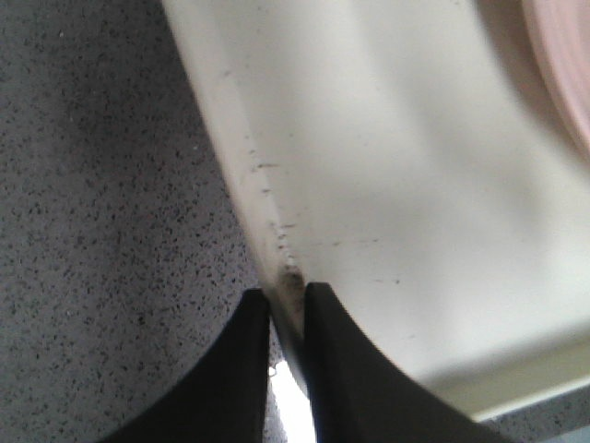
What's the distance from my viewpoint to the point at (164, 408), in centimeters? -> ~6.6cm
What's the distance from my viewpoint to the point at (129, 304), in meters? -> ~0.246m
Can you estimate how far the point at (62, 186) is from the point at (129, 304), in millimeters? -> ~72mm
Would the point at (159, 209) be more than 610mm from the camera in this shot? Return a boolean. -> false
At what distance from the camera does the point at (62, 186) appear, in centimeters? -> ~24.5cm
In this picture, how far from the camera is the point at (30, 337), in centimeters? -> ~24.3cm
